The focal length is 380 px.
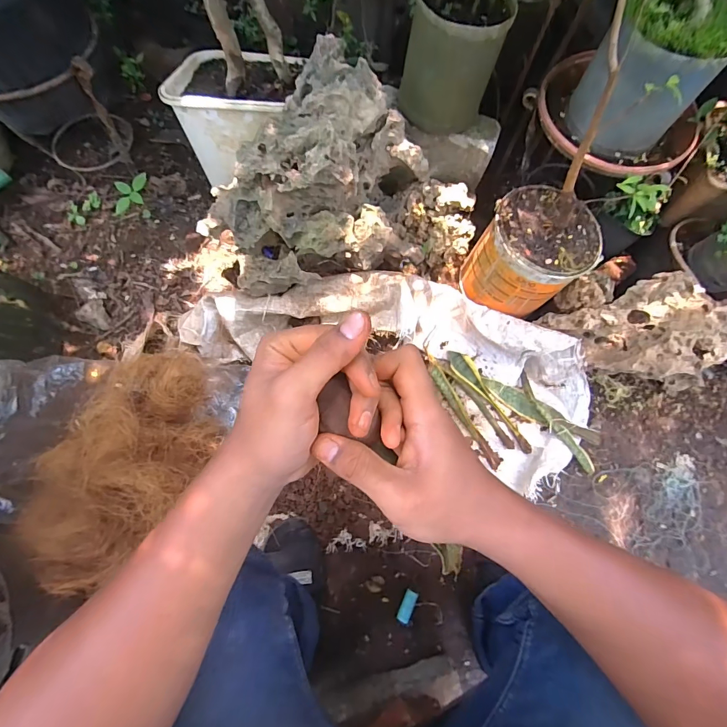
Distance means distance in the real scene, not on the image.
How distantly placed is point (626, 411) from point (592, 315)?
0.252 metres

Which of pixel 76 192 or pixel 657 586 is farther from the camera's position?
pixel 76 192

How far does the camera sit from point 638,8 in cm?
44.7

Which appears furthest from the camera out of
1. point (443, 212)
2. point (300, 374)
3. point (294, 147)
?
point (443, 212)

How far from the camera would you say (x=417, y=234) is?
0.803m

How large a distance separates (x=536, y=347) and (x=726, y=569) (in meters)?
0.543

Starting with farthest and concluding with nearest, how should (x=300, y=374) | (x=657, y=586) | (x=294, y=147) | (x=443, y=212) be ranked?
1. (x=443, y=212)
2. (x=294, y=147)
3. (x=657, y=586)
4. (x=300, y=374)

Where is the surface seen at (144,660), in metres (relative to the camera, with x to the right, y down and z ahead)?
(-0.125, 0.169, 0.230)

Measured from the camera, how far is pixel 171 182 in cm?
87.3

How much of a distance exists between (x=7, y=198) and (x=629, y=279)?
4.388 ft

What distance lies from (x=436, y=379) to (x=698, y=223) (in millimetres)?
524

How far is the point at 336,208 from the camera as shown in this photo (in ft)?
2.165

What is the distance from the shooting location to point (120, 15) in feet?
2.776

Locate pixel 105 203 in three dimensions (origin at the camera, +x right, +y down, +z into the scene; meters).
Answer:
(-0.575, -0.359, 0.848)

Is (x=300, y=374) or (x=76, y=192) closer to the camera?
(x=300, y=374)

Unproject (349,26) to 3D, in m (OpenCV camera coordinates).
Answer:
(-0.028, -0.709, 0.773)

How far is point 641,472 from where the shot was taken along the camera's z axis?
75.4 centimetres

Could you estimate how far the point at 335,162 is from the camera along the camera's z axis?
1.836 ft

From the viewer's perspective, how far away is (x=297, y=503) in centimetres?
71.1

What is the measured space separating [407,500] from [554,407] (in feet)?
2.242

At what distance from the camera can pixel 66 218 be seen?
0.834 m

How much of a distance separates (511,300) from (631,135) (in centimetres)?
29.2

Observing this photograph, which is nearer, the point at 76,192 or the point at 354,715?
the point at 354,715
